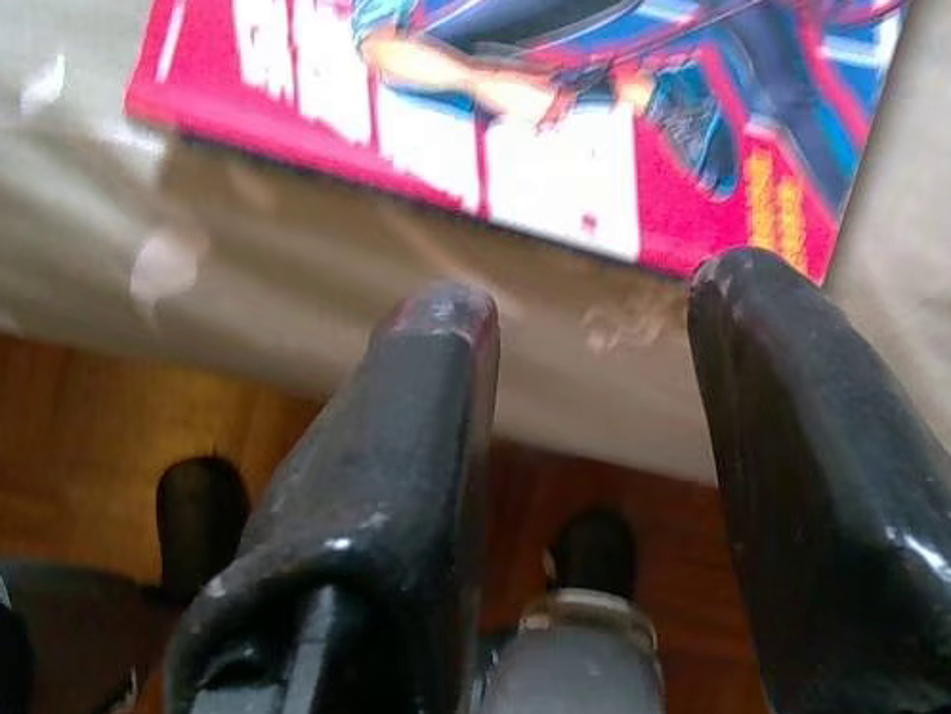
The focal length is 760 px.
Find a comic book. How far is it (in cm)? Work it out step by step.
Position in the image: (646, 98)
Edges: (128, 105), (875, 105)
Size in pixels = 875 - 128 = 747 px
True size ≈ 22.7 cm
Depth = focal length · true size / size in pixels = 760 · 22.7 / 747 = 23.1 cm
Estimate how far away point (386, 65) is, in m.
0.232
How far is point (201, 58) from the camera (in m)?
0.234
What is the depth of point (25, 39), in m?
0.238
